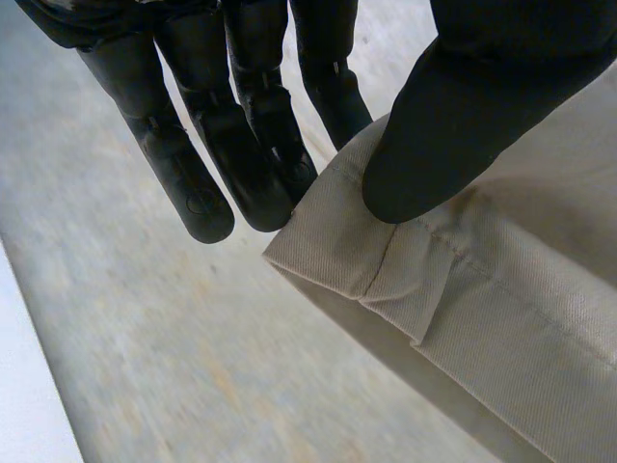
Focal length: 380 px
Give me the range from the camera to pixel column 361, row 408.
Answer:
50.9 centimetres.
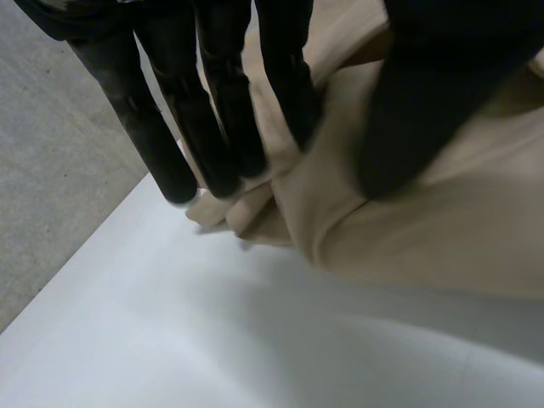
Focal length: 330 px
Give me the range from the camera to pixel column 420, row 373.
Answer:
12.1 centimetres.
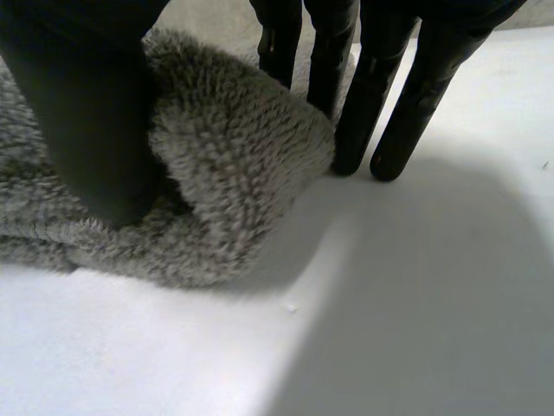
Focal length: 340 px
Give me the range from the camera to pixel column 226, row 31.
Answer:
75.6 centimetres.
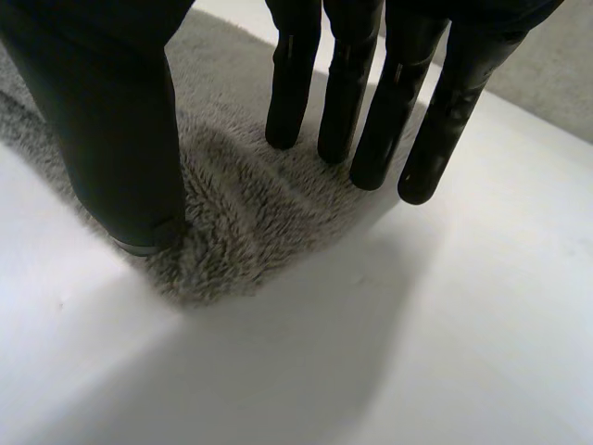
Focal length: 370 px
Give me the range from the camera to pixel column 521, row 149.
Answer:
38.3 centimetres.
